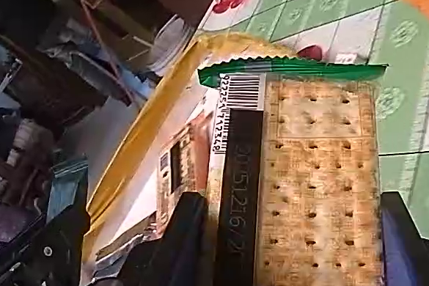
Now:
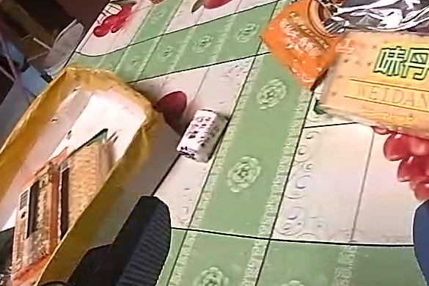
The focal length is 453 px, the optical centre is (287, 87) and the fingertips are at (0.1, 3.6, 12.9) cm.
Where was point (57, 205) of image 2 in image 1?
[203, 158]
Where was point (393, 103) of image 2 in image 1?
out of view
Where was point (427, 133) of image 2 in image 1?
out of view
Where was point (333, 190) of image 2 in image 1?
out of view
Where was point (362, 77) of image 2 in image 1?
out of view
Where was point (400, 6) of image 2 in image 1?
out of view
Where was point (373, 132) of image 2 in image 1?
out of view
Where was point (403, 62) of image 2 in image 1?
out of view
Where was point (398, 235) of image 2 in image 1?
out of view
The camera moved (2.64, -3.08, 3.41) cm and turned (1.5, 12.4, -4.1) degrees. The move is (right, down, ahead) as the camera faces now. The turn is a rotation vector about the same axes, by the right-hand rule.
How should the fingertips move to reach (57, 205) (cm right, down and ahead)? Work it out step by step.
Same point in image 1: (203, 158)
Lens distortion: too large to triangulate
Estimated depth ≈ 31.6 cm
Right of the camera ≈ -18.2 cm
Down from the camera ≈ 9.4 cm
From the fingertips = (right, down, depth) - fingertips = (-18.2, 9.4, 31.6) - (0.1, 3.6, 12.9) = (-18.3, 5.8, 18.7) cm
Between the fingers? no
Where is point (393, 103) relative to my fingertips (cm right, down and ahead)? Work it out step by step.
Same point in image 1: out of view, so can't triangulate
Estimated depth ≈ 20.7 cm
Right of the camera = (x - centre x) × depth / focal length = (393 - 287) × 20.7 / 453 = 4.8 cm
Down from the camera = (y - centre y) × depth / focal length = (103 - 87) × 20.7 / 453 = 0.7 cm
From the fingertips = (right, down, depth) - fingertips = (4.8, 0.7, 20.7) - (0.1, 3.6, 12.9) = (4.7, -2.9, 7.8) cm
Between the fingers? no
